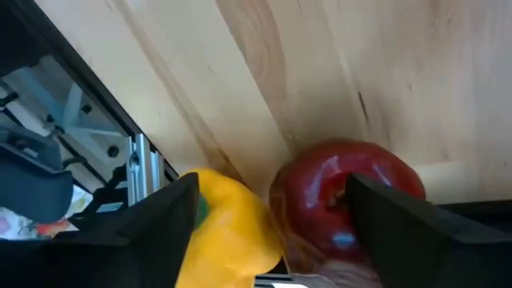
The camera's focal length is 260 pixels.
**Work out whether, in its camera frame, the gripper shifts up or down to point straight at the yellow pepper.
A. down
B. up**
A

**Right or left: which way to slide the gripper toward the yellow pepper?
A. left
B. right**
A

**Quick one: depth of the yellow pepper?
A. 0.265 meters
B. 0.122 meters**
B

